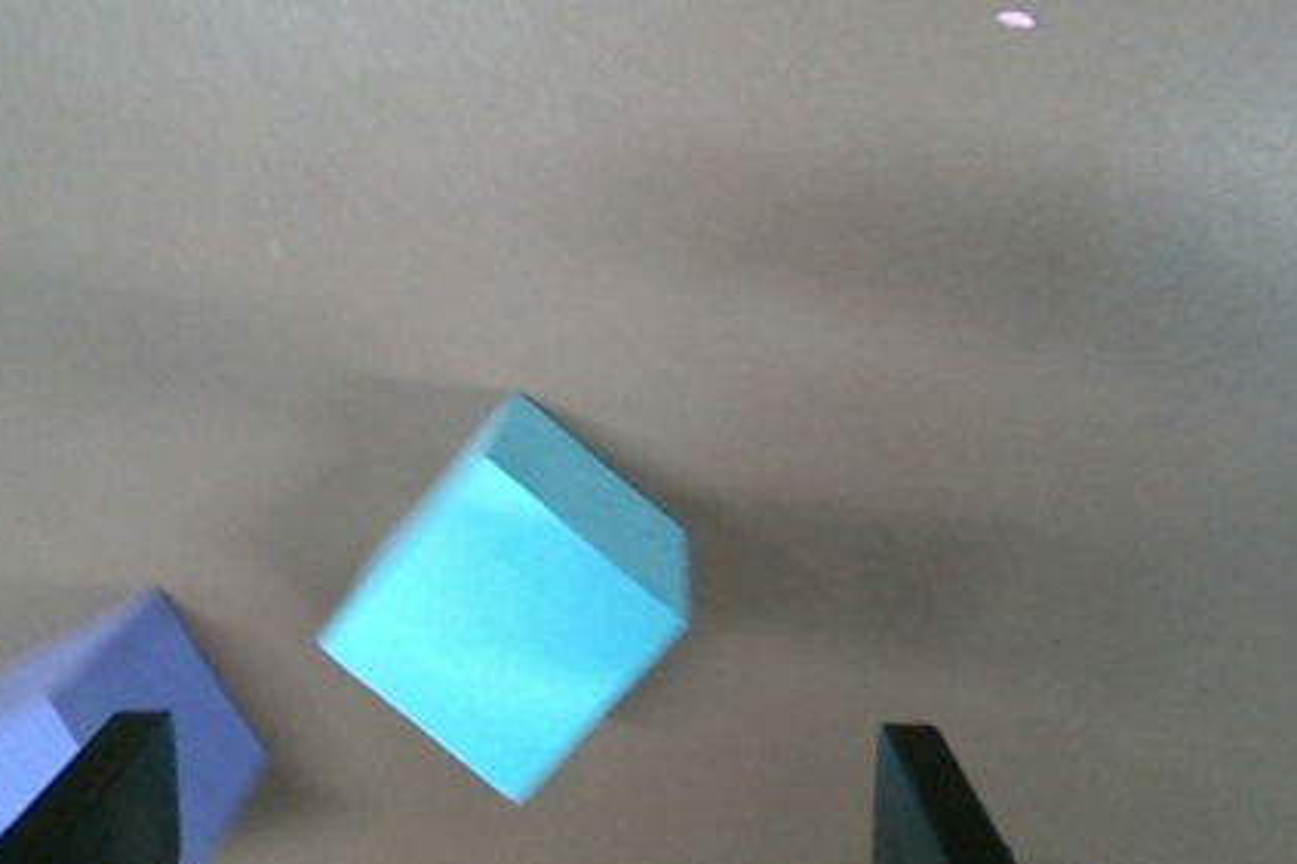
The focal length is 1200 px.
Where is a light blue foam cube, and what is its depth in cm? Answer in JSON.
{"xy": [527, 588], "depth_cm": 26.6}
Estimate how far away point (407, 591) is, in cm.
26.8
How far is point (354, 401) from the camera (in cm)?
32.1
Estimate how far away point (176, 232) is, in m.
0.32
